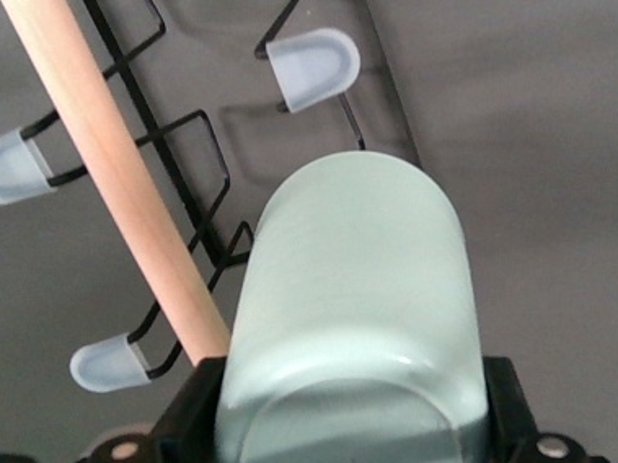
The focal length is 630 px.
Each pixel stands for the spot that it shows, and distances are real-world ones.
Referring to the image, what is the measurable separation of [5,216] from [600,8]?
348 millimetres

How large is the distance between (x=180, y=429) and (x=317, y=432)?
1.08 inches

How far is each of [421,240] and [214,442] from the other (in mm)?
66

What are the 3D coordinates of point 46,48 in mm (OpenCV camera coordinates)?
(-64, -45, 158)

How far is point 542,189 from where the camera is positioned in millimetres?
349

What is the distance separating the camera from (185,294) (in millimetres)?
188

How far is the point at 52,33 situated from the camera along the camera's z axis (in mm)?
157

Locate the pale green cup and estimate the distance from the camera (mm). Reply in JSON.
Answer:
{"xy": [351, 349], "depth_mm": 119}

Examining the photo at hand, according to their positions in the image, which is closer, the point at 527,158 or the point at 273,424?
the point at 273,424

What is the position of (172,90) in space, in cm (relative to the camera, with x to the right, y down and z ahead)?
(-7.2, -7.5, 34.0)

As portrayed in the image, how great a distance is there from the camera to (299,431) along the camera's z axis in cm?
12.4

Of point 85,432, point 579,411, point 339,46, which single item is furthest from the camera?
point 85,432

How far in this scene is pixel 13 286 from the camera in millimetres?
402

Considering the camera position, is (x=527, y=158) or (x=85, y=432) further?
(x=85, y=432)

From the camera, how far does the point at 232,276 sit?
0.39m

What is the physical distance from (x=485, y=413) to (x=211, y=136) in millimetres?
254

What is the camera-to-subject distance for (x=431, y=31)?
316 millimetres

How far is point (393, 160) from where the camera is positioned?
0.19 m
